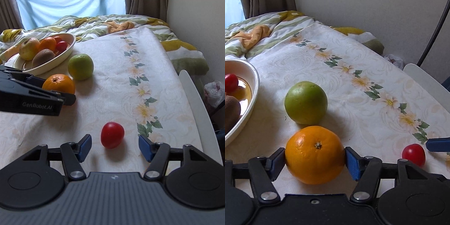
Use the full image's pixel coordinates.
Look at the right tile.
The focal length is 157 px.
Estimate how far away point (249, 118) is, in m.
0.19
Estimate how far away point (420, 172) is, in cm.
7.6
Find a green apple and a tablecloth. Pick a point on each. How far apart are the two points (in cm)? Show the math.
Green apple: pixel (306, 102), depth ≈ 17.3 cm
Tablecloth: pixel (357, 86), depth ≈ 23.9 cm
Difference across the image ≈ 8.3 cm
Depth difference = 23.9 - 17.3 = 6.6 cm
Total distance = √(difference across the image² + depth difference²) = √(8.3² + 6.6²) = 10.6 cm
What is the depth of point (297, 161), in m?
0.12
